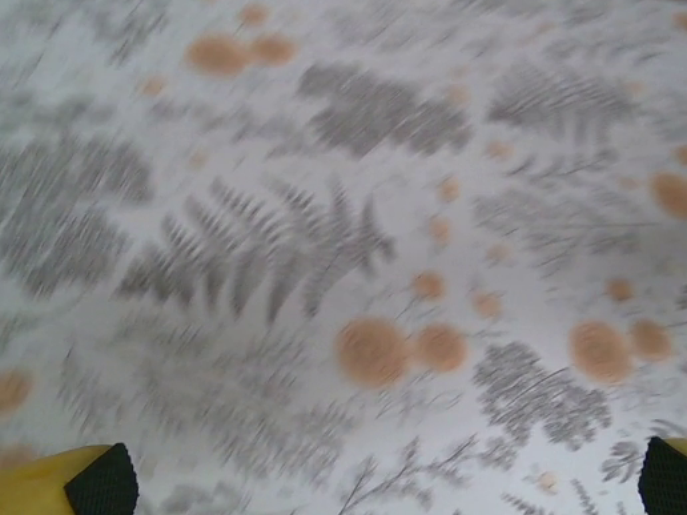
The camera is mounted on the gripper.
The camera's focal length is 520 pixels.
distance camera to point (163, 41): 37.4 centimeters
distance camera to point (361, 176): 34.7 centimeters
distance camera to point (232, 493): 23.8 centimeters
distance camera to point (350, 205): 33.3 centimeters
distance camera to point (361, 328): 29.1 centimeters
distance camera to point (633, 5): 53.2 centimeters
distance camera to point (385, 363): 28.3 centimeters
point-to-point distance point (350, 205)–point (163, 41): 18.0 centimeters
